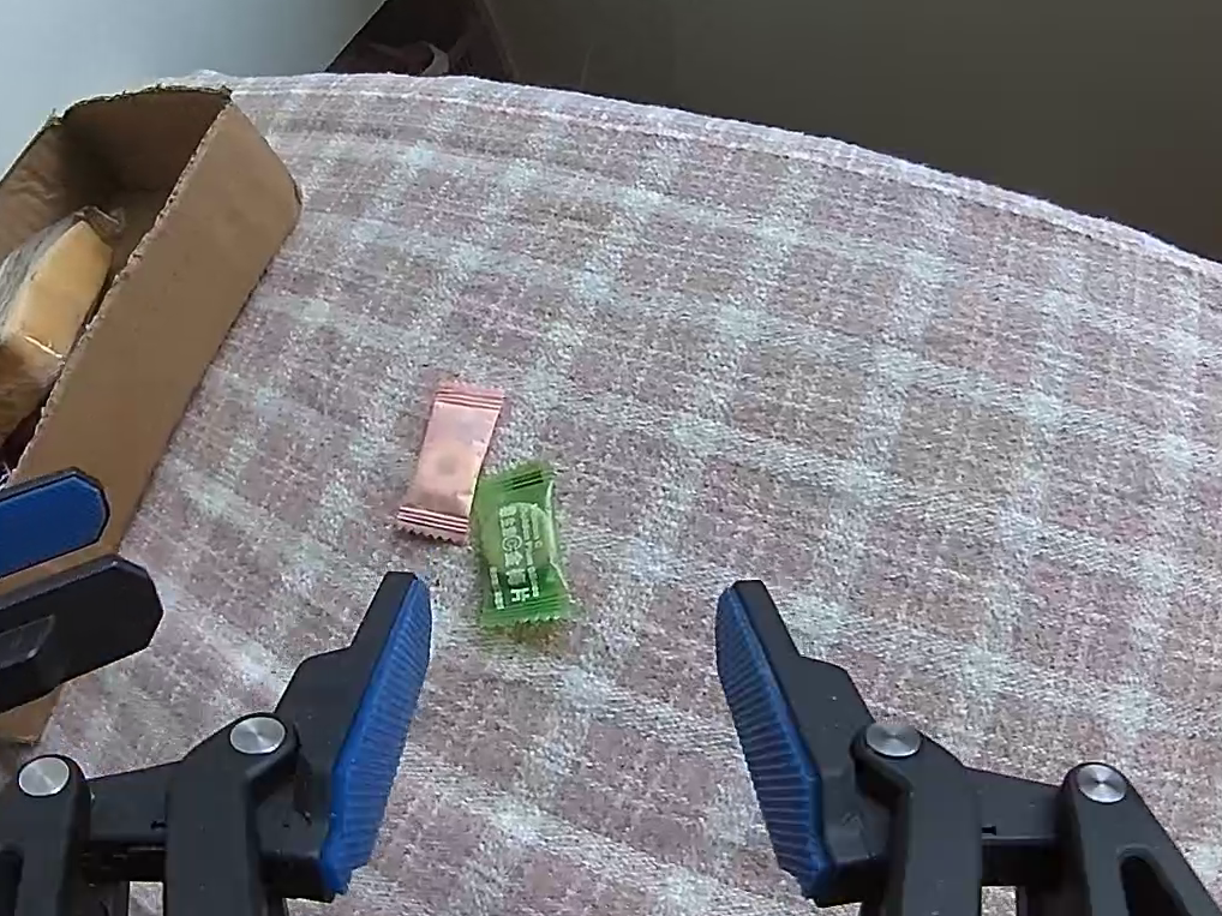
A grasp on the green candy seen at (x=519, y=548) requires a jaw opening of about 24mm.
The distance between the lens and the cardboard box is 231mm.
